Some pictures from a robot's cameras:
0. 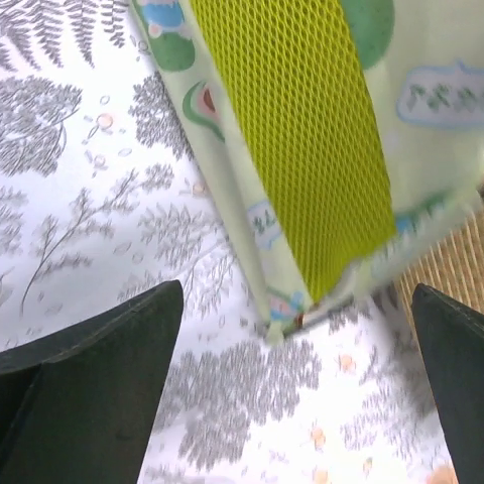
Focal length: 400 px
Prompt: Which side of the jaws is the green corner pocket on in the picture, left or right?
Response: left

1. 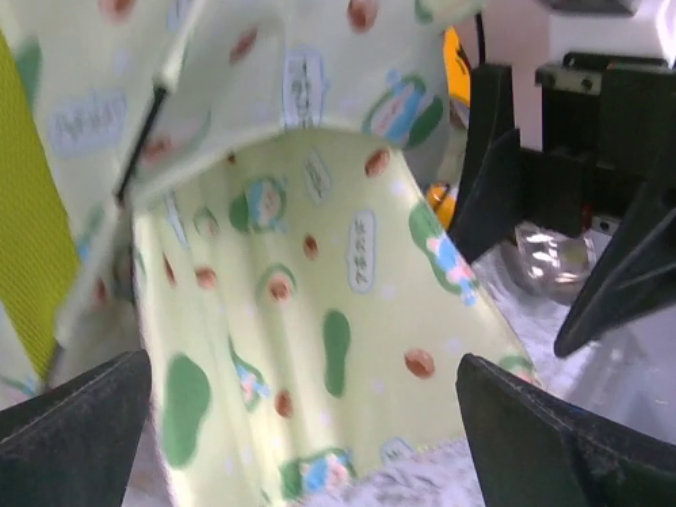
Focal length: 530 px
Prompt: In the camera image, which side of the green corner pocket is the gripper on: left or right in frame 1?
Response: right

